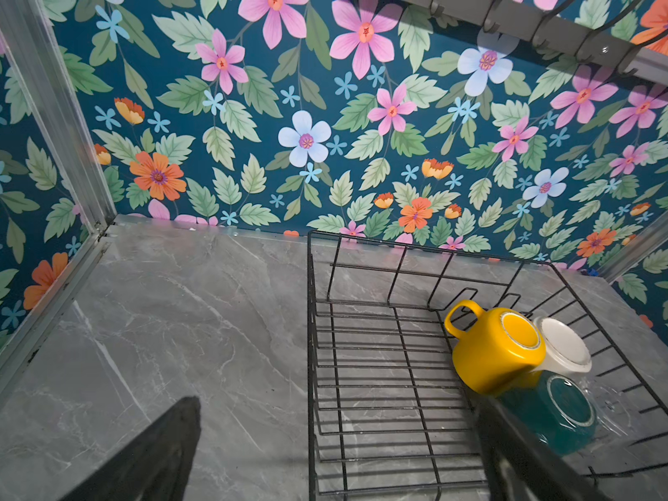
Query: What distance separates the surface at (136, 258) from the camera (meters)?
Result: 0.460 m
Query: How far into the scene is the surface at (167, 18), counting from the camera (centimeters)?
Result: 36.6 cm
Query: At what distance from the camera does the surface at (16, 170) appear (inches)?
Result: 15.0 in
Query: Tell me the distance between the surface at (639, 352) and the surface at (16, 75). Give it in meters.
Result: 1.129 m
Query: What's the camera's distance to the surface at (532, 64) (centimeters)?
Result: 43.0 cm
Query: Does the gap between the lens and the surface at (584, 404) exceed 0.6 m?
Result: Nope
